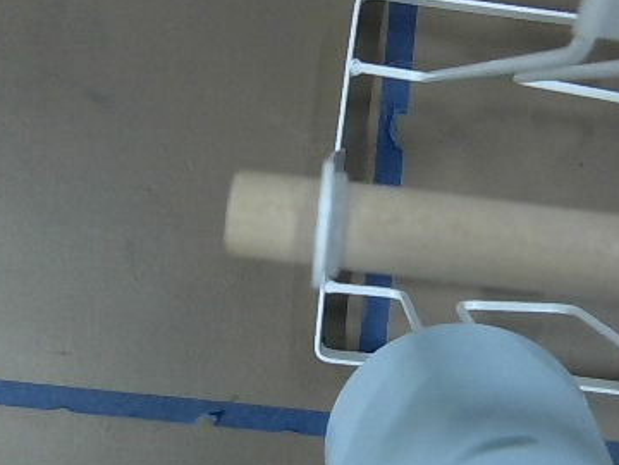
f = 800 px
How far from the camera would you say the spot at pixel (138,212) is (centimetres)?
30.1cm.
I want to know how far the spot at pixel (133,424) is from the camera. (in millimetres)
309mm.
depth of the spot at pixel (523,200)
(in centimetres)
29.1cm.
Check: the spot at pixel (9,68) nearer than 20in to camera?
Yes.
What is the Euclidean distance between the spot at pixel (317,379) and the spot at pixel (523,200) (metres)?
0.102m.
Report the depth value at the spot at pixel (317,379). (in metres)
0.303m.
